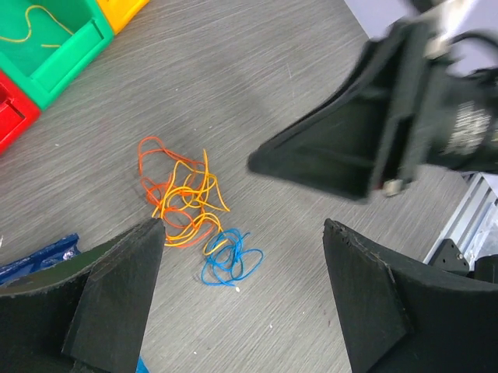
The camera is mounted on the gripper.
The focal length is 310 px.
[request] How far apart sideways are the gripper tips and the red bin seen at (x=19, y=112), and in what direction? A rough figure will do. Write numbers in words.
[reply] left by twenty centimetres
[request] Does the yellow bin seen at (x=118, y=12) lie closer than 70 centimetres to the tips of the claw? Write 1 for yes and 0 for no.
[reply] 1
[request] do i go right to grab the green bin seen at (x=42, y=70)? Write 1 for yes and 0 for no.
[reply] 0
[request] Distance from the jaw tips to the green bin seen at (x=42, y=70) along the approach axis? A rough figure will do. Write numbers in words.
[reply] nineteen centimetres
[request] How far should I advance the hand so its fingertips are level with the red bin seen at (x=19, y=112)? A rough figure will do. Write numbers in words.
[reply] fifteen centimetres
